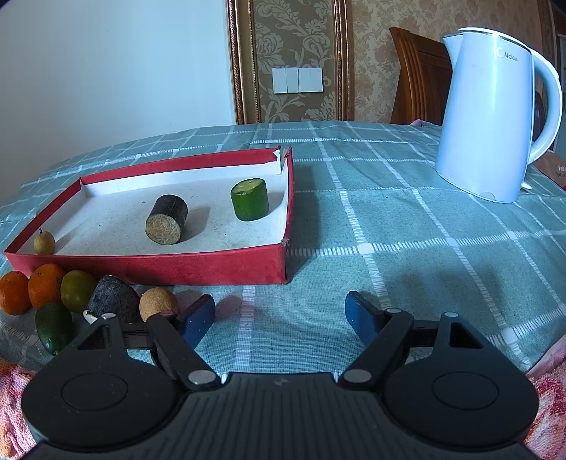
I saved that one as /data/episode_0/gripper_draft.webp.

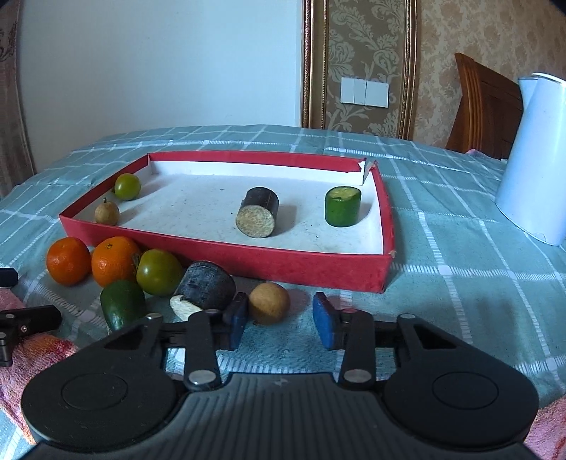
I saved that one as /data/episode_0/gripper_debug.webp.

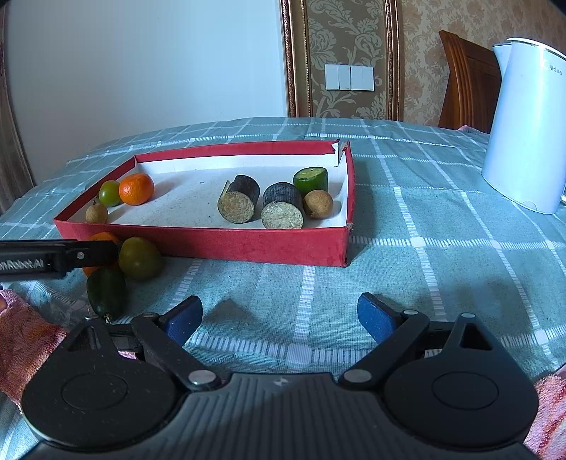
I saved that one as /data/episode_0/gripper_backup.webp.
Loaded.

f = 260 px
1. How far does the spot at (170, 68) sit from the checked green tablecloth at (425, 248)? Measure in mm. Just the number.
956
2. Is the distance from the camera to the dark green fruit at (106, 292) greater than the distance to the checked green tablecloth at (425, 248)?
no
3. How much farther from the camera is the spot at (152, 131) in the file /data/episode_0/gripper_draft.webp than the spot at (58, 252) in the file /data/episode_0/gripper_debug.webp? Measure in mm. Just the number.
646
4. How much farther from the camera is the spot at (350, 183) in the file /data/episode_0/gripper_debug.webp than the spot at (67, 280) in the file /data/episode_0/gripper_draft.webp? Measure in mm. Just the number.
175
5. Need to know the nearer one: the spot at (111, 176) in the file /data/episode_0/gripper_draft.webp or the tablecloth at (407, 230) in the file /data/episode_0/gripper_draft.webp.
tablecloth at (407, 230) in the file /data/episode_0/gripper_draft.webp
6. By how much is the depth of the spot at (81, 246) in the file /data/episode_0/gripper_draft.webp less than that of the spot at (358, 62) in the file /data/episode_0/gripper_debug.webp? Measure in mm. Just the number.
473
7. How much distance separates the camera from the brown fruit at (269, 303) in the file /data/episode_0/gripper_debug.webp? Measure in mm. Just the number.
134
